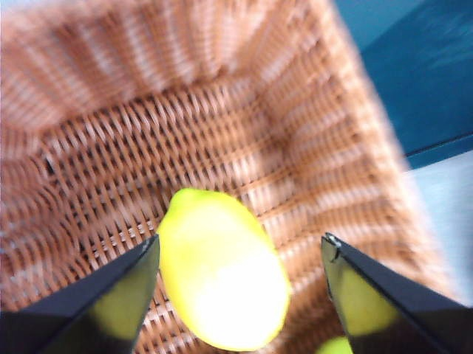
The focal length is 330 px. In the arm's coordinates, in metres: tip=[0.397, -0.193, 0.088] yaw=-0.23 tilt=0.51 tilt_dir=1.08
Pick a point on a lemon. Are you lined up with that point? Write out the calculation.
Lemon: at (222, 273)
Going straight down, the gripper lands at: (225, 237)
Gap right in the image ≈ -0.011 m
Gap up in the image ≈ -0.007 m
Image right, in the arm's axes = (cos(yaw), sin(yaw)) = (cos(-0.23), sin(-0.23)) = (0.974, -0.228)
Image up, in the arm's axes = (-sin(yaw), cos(yaw)) = (0.228, 0.974)
Move = gap right × image right + gap up × image up = -0.011 × (0.974, -0.228) + (-0.007) × (0.228, 0.974) = (-0.012, -0.004) m
Target = tip + move = (0.397, -0.193) + (-0.012, -0.004) = (0.385, -0.197) m
Length of the move = √((-0.012)² + (-0.004)²) = 0.013 m
Lined up (within 0.02 m)? 0.013 < 0.02, so yes
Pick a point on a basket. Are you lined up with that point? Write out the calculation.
Basket: at (244, 147)
Going straight down, the gripper lands at: (225, 237)
Gap right in the image ≈ 0.012 m
Gap up in the image ≈ 0.055 m
Image right, in the arm's axes = (cos(yaw), sin(yaw)) = (cos(-0.23), sin(-0.23)) = (0.974, -0.228)
Image up, in the arm's axes = (-sin(yaw), cos(yaw)) = (0.228, 0.974)
Move = gap right × image right + gap up × image up = 0.012 × (0.974, -0.228) + 0.055 × (0.228, 0.974) = (0.024, 0.051) m
Target = tip + move = (0.397, -0.193) + (0.024, 0.051) = (0.421, -0.142) m
Length of the move = √(0.024² + 0.051²) = 0.056 m
Lined up (within 0.02 m)? 0.056 ≥ 0.02, so no
